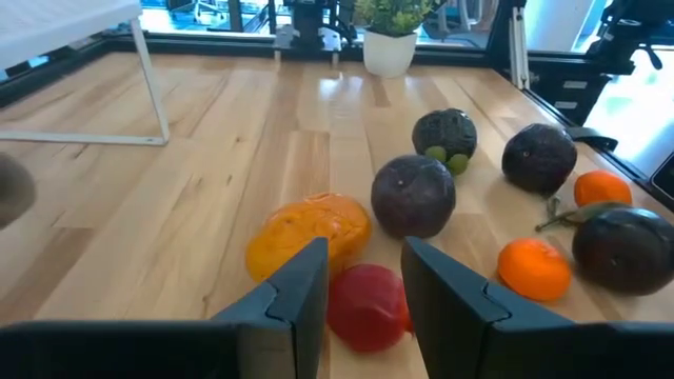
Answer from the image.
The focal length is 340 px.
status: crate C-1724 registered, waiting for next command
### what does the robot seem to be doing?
reaching to pick up fruit

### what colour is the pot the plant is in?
the plant pot is white.

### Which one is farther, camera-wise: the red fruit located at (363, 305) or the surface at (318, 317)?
red fruit located at (363, 305)

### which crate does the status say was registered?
the registered crate is C-1724.

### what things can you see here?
assorted fruit, a potted plant, a wooden table, gripper fingers

